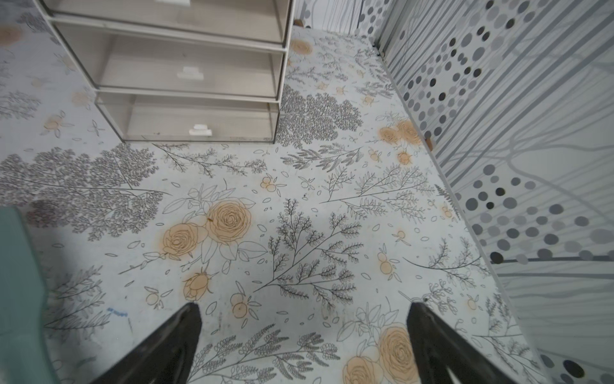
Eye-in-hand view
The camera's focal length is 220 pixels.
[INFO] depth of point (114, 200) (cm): 18.6
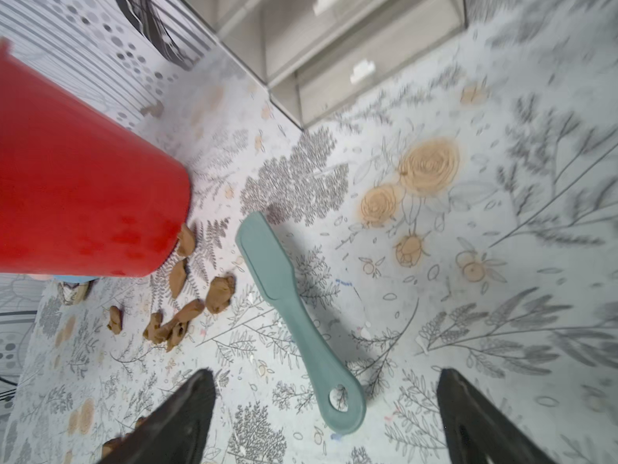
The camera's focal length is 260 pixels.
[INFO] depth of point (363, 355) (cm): 17.1
